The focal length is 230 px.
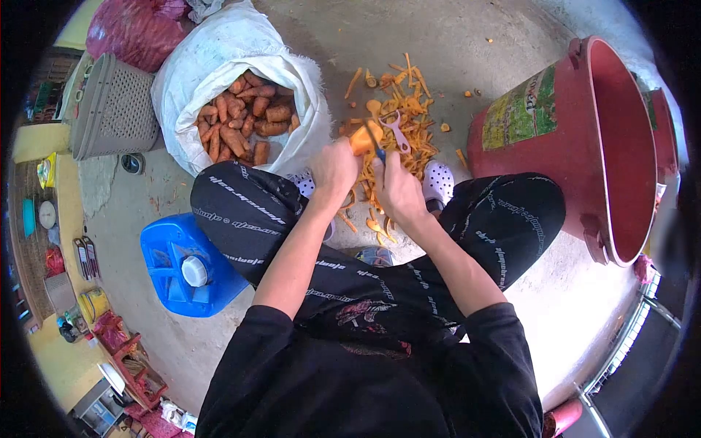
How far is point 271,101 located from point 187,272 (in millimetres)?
559

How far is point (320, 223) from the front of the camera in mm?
329

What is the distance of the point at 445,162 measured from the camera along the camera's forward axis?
65.5 centimetres

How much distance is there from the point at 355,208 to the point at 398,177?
0.383 metres

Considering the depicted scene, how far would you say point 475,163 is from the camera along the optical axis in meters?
0.573

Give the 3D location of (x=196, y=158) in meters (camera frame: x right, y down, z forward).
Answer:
(-0.463, -0.184, 0.534)

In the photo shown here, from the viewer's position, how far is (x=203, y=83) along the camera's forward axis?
1.358 feet

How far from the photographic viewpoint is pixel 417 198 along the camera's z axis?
0.336m

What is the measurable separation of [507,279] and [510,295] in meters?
0.636

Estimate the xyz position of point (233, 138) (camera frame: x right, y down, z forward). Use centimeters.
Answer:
(-37.4, -25.8, 60.8)

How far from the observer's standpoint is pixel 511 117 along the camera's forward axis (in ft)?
1.163

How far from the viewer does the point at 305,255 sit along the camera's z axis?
0.312 meters

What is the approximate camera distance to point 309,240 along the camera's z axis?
31.8cm

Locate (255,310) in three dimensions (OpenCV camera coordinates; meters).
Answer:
(-0.130, 0.122, 0.264)

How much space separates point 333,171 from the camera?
0.345m

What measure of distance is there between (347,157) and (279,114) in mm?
382
